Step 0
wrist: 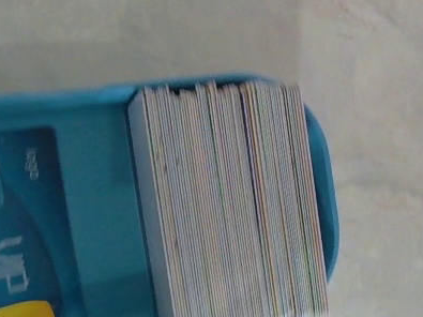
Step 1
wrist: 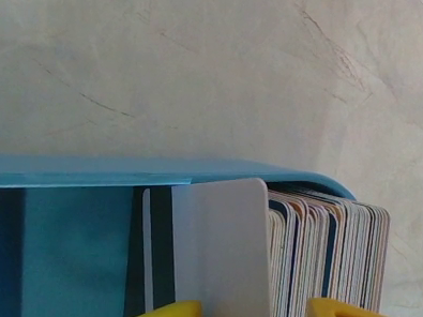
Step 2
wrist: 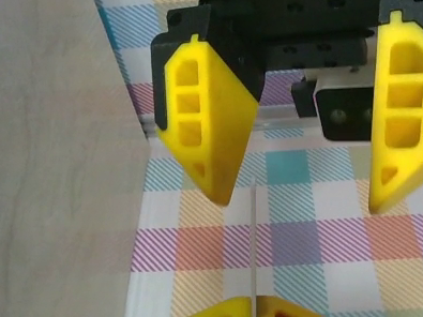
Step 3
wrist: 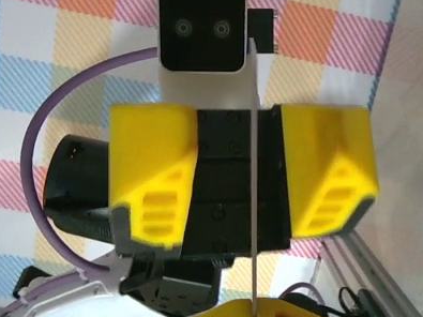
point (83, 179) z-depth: 259 mm
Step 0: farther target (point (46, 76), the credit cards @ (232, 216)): point (46, 76)
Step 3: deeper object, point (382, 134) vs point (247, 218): point (382, 134)
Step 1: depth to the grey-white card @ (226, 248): 88 mm
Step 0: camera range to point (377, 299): 222 mm
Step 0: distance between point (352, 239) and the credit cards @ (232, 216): 108 mm
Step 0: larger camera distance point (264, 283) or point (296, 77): point (296, 77)
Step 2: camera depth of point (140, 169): 857 mm
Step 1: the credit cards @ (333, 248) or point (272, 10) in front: the credit cards @ (333, 248)
